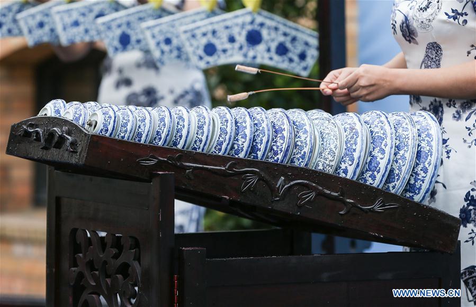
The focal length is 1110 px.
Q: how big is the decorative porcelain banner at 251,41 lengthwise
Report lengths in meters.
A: 0.377m
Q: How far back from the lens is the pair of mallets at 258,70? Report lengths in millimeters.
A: 2058mm
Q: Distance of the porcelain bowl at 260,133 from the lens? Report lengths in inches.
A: 73.9in
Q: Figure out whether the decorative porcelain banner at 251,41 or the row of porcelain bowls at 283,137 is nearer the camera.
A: the row of porcelain bowls
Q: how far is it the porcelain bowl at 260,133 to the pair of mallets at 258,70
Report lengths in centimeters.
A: 21.7cm
